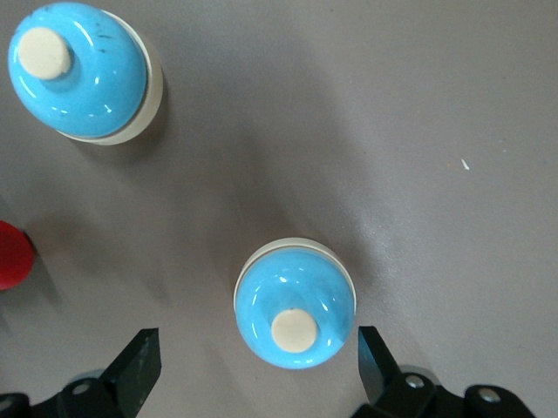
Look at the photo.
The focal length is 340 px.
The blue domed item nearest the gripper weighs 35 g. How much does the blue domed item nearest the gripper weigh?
It weighs 35 g.

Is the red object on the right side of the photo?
No, it's on the left.

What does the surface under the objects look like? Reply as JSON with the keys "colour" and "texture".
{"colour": "grey", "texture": "smooth"}

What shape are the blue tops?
Rounded domes

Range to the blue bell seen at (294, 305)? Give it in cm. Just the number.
14.5

